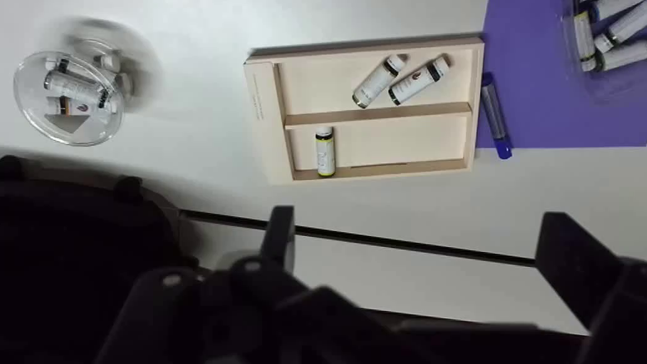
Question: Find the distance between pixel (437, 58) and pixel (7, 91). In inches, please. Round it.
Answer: I get 22 inches.

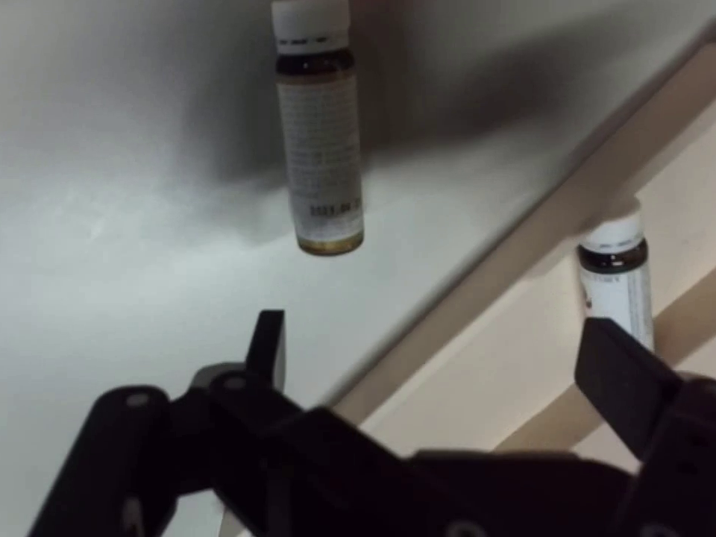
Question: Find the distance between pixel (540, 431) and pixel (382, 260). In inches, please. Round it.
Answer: I get 5 inches.

